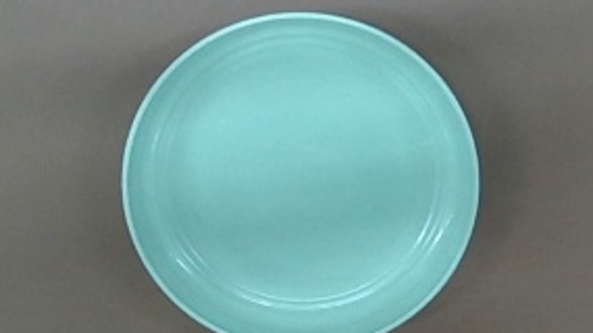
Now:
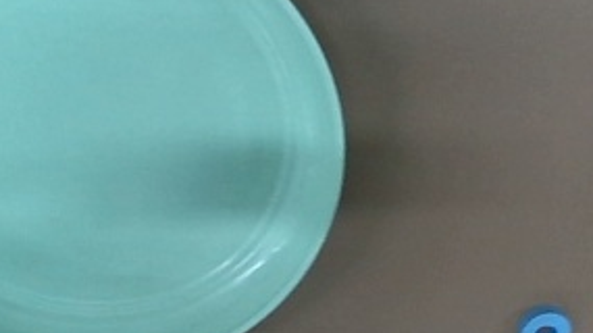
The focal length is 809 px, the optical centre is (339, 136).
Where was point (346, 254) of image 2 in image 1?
[493, 238]
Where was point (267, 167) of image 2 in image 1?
[425, 183]
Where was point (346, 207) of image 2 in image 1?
[486, 201]
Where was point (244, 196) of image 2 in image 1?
[412, 203]
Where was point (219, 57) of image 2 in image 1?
[380, 107]
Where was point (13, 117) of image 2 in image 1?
[250, 172]
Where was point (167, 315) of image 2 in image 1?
[371, 299]
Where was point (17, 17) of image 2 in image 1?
[246, 104]
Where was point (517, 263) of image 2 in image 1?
out of view
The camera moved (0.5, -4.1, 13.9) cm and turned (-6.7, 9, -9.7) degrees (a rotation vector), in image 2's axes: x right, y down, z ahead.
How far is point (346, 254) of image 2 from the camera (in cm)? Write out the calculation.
Same point in image 1: (493, 238)
Lens distortion: small
With the camera's turn undone = (493, 238) rotated by (6.7, -9, 9.7) degrees = (353, 155)
Parallax in y = 155 - 254 = -99 px
Pixels from centre = 155 - 136 = 19 px
Depth = (focal length * move down - pixels from centre * move ahead) / parallax = (809 * (-4.1) - 19 * 13.9) / (-99) = (-3316.9 - 264.1) / (-99) = -3581 / (-99) = 36.2 cm
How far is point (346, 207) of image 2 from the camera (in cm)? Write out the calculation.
Same point in image 1: (486, 201)
Lens distortion: small
With the camera's turn undone = (486, 201) rotated by (6.7, -9, 9.7) degrees = (353, 119)
Parallax in y = 119 - 207 = -88 px
Pixels from centre = 119 - 136 = -17 px
Depth = (focal length * move down - pixels from centre * move ahead) / parallax = (809 * (-4.1) - (-17) * 13.9) / (-88) = (-3316.9 - (-236.3)) / (-88) = -3080.6 / (-88) = 35.0 cm
